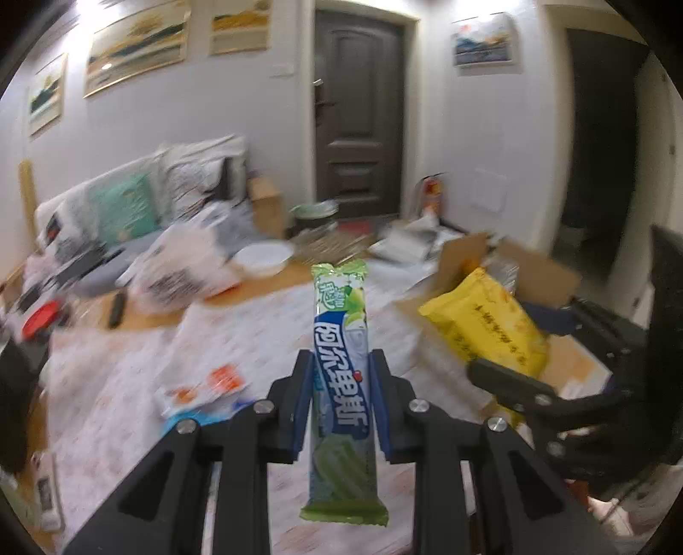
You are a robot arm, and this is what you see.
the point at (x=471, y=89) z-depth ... 4.3 feet.
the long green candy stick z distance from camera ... 0.4 feet.
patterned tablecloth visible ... Yes.
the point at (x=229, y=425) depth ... 0.2 feet.
